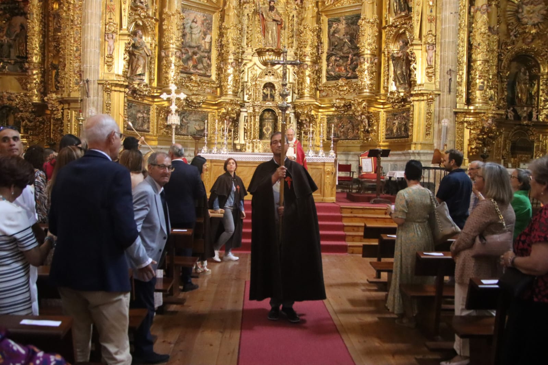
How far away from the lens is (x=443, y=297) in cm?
502

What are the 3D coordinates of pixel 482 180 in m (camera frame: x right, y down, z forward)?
(1.74, -0.02, 4.20)

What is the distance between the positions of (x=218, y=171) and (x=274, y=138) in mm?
6820

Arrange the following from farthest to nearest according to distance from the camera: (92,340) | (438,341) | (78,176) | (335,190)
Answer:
1. (335,190)
2. (438,341)
3. (92,340)
4. (78,176)

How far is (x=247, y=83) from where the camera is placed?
17219 mm

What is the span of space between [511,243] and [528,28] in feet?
44.2

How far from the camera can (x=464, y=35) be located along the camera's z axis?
13.9 metres

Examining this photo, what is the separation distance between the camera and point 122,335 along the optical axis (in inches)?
120

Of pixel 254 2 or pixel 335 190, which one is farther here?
pixel 254 2

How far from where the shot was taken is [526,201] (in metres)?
5.12

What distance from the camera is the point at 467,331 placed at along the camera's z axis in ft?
12.1

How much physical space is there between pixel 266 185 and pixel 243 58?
12.6 metres

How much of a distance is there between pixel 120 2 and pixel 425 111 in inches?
353

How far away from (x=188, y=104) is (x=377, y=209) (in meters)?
7.90

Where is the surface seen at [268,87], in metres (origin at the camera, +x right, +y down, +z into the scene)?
(-0.18, -3.25, 17.22)

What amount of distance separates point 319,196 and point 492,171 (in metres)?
8.12

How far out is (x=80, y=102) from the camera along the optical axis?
45.4 ft

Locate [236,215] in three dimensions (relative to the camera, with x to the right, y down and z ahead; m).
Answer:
(-0.63, 0.57, 8.62)

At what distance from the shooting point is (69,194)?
2895mm

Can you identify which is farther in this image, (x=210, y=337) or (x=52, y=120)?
(x=52, y=120)

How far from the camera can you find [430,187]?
12992 mm

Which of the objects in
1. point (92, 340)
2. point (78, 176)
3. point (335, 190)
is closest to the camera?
point (78, 176)

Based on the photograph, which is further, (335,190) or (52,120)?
(52,120)
